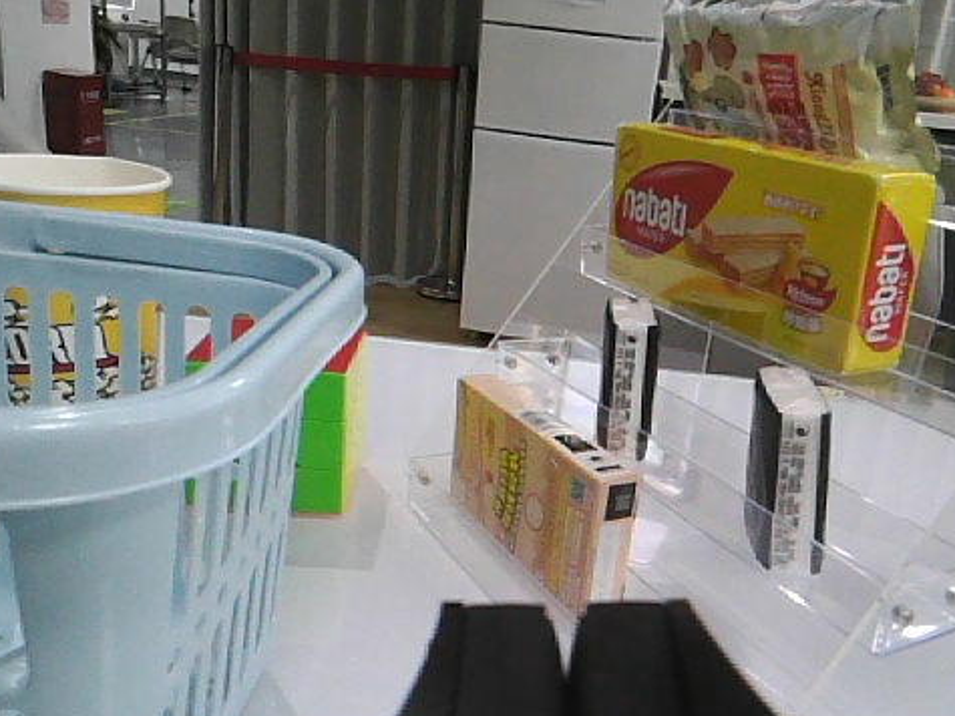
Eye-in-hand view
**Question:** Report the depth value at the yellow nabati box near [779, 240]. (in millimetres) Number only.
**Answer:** 468

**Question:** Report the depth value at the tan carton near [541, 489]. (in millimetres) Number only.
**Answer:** 501

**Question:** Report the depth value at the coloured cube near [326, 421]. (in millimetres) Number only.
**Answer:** 558

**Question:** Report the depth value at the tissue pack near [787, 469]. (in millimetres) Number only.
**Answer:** 400

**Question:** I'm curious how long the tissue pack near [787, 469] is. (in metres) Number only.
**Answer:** 0.084

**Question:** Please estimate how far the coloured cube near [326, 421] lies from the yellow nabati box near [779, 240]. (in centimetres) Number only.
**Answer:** 26.5

